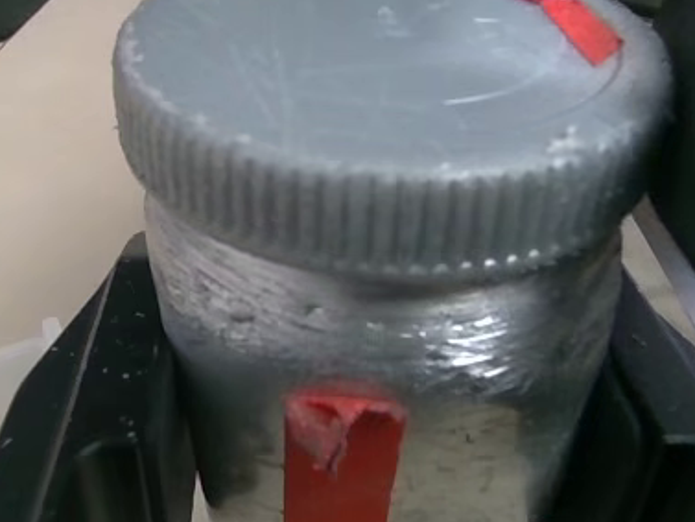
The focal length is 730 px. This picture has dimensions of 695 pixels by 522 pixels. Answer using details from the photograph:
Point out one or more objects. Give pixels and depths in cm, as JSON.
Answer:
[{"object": "jar", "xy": [382, 375], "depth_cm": 5.8}, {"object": "grey ribbed lid", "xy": [389, 96], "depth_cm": 5.4}]

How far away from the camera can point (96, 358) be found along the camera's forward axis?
6.5 centimetres

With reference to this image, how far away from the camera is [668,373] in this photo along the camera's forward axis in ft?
0.223

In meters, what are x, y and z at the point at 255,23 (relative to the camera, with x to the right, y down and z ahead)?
(-0.008, -0.020, 0.060)

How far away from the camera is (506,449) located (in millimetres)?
65

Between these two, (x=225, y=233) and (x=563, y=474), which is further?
(x=563, y=474)

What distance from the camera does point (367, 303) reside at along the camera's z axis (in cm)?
5.5

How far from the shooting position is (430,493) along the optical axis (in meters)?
0.067

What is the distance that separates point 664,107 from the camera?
0.187ft

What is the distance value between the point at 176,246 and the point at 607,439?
0.042 metres

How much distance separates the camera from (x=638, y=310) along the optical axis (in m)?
0.075

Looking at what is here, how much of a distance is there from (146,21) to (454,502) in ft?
0.165

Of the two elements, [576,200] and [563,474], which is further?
[563,474]

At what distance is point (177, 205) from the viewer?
54 millimetres

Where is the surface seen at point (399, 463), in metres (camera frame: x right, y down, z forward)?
(0.004, 0.017, 0.064)

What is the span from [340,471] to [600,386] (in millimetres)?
25

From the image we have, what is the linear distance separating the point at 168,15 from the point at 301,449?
3.9 centimetres
